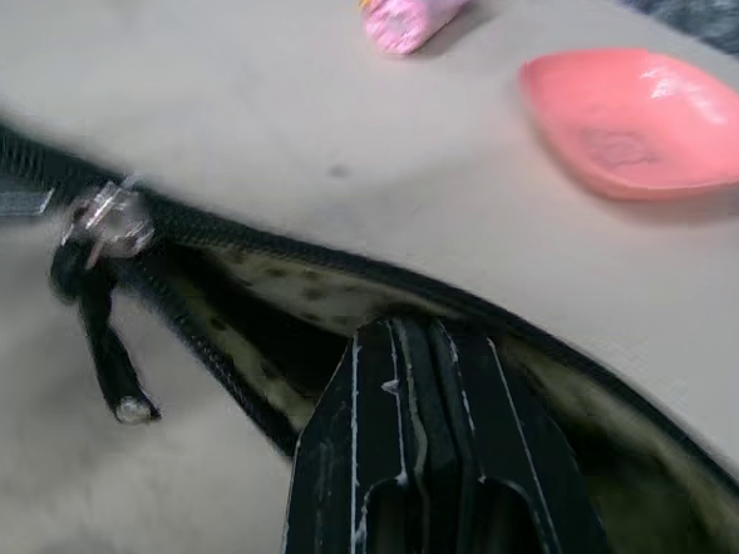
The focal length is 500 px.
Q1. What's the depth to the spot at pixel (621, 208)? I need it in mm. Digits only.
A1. 297

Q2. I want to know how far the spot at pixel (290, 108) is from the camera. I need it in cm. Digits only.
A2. 33.1

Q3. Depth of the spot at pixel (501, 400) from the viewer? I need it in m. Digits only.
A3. 0.066

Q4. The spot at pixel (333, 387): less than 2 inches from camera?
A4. Nope.

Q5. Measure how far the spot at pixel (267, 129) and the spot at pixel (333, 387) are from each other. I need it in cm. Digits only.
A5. 27.6

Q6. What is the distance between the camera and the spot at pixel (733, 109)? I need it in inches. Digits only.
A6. 12.3

